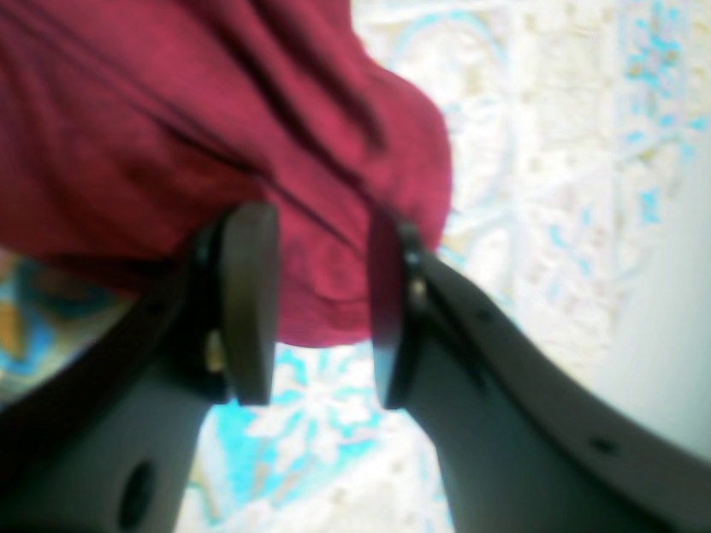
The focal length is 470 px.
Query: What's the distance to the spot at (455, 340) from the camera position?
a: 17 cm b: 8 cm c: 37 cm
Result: b: 8 cm
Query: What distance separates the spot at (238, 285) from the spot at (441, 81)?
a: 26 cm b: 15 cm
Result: b: 15 cm
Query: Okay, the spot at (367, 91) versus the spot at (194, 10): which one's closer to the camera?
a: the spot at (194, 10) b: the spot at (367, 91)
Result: a: the spot at (194, 10)
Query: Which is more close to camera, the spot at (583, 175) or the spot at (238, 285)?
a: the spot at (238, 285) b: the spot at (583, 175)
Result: a: the spot at (238, 285)
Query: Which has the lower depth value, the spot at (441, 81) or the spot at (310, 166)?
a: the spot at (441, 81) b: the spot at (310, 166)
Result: b: the spot at (310, 166)
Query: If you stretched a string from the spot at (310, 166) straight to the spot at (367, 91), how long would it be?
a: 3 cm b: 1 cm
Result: a: 3 cm
